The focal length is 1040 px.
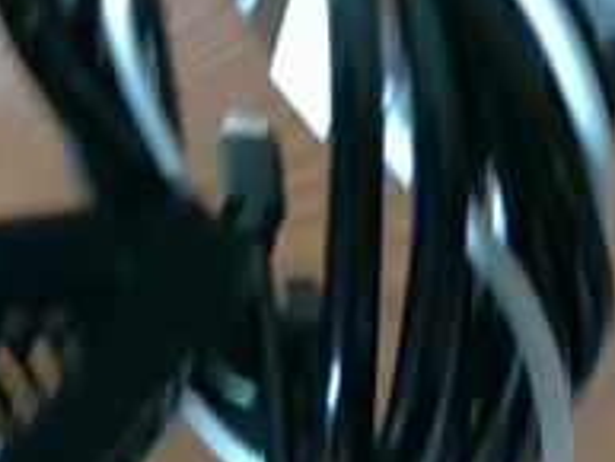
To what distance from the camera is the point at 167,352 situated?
0.142m

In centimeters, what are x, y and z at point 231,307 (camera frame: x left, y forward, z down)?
(1.0, 14.8, 1.1)

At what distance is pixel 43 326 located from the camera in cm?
14.3

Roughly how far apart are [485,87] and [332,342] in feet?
0.125

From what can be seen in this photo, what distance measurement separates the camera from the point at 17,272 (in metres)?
0.142

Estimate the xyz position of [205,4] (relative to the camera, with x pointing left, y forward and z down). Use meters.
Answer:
(0.035, 0.401, -0.081)

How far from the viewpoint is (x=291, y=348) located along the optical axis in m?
0.144

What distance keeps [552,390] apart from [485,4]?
47mm

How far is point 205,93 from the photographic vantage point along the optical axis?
403 mm

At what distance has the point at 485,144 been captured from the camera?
0.121 metres

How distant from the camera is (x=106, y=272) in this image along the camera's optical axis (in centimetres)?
14.6

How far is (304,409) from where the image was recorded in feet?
0.452

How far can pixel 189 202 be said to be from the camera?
0.154m

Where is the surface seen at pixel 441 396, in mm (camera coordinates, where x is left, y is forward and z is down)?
(-17, 125, 20)
